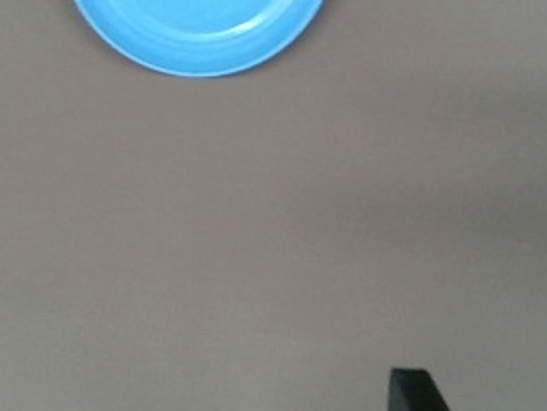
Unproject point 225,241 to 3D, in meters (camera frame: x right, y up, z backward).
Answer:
(-0.040, -0.028, -0.644)

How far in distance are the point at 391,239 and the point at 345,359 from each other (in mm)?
115

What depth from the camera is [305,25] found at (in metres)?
0.563

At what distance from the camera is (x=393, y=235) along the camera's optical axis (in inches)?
25.43

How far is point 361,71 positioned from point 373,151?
6.5cm

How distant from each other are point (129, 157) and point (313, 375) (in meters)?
0.247

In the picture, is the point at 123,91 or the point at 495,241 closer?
the point at 123,91

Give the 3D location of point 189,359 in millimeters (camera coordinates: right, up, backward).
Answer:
(-73, -130, -683)

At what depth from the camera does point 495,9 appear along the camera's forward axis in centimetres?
58.3

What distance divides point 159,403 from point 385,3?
1.285 feet

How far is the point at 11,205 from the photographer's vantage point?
0.627m

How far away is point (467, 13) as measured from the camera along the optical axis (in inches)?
22.96

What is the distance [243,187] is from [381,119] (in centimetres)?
12.2

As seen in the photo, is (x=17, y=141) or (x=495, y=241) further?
(x=495, y=241)

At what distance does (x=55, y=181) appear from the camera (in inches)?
24.43

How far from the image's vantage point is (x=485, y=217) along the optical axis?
0.643 m

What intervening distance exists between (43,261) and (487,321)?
0.374 meters

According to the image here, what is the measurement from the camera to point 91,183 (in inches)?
24.50

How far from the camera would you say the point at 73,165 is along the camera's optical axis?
0.616m

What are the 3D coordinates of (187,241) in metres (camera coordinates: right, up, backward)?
(-0.072, -0.028, -0.643)
